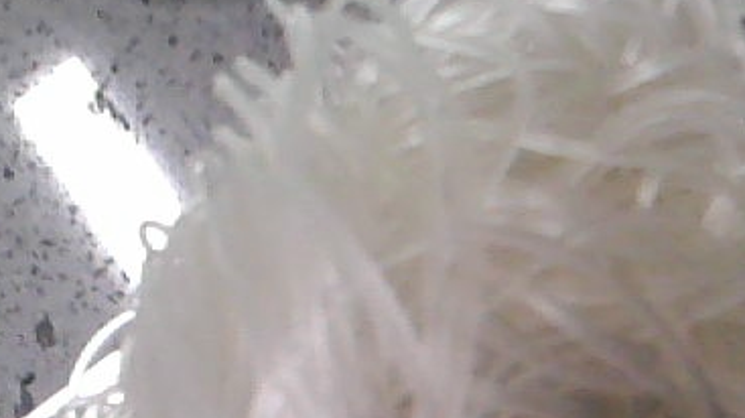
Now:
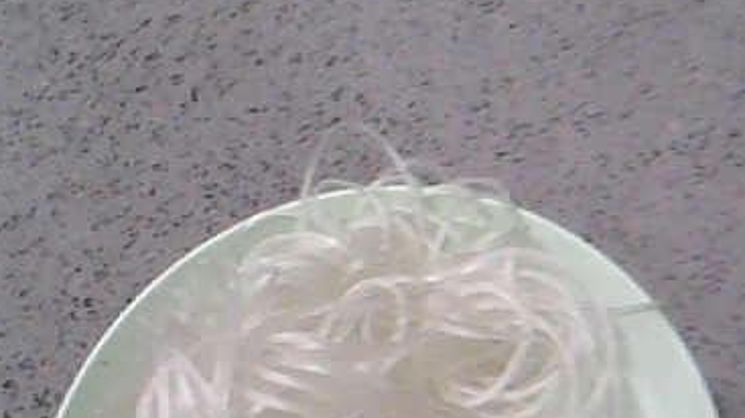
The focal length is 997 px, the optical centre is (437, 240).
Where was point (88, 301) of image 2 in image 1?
out of view
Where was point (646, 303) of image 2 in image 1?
out of view
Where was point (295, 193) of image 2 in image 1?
out of view
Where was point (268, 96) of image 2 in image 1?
out of view
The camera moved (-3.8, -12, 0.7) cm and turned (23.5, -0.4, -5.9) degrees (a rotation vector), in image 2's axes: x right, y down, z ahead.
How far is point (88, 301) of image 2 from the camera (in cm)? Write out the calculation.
Match in image 1: out of view, so can't triangulate
Depth ~ 31.1 cm
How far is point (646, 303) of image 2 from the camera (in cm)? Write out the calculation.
Match in image 1: out of view, so can't triangulate
Depth ~ 28.2 cm
